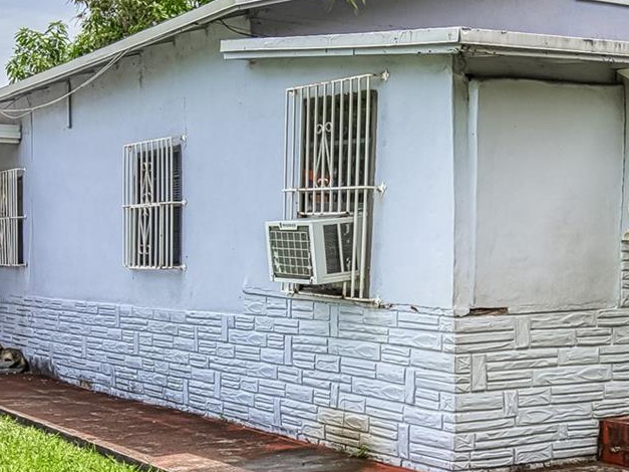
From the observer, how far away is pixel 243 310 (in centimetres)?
856

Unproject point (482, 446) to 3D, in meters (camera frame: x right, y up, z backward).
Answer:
(1.03, -1.29, -6.48)

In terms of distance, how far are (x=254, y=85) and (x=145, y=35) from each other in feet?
4.81

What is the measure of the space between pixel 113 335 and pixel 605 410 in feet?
17.8

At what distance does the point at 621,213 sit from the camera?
23.0ft

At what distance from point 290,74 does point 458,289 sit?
241cm

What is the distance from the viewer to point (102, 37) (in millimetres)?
22561

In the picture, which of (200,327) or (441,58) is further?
(200,327)

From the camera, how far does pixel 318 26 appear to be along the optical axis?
8.59 m

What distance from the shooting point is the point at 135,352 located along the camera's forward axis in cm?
1030

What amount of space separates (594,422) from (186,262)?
4.00m

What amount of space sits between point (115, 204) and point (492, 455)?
558cm

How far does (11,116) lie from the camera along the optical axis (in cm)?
1358

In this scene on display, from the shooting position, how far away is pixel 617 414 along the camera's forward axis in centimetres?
702

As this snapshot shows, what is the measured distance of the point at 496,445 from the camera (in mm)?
6527

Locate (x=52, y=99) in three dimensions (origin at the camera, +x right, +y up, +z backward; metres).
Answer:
(-2.92, 1.51, -12.44)

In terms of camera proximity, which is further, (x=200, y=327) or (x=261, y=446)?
(x=200, y=327)

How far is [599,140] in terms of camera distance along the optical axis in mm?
6921

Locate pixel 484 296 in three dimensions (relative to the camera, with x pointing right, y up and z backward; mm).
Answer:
(1038, -372, -6507)

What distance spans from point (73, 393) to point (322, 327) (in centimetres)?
418
